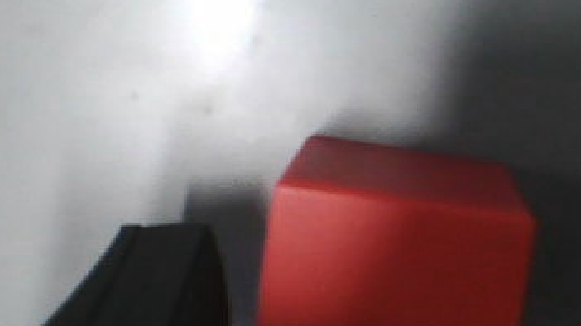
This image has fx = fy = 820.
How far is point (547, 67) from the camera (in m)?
0.144
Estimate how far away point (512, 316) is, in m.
0.113
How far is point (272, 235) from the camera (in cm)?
11.3
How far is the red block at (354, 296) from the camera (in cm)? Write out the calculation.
True span ≈ 3.6 cm
Edge pixels: (261, 282), (518, 321)
Span in pixels = √((518 - 261)² + (321 - 282)²) = 260 px
Depth = focal length × true span / span in pixels = 820 × 3.6 / 260 = 11.4 cm
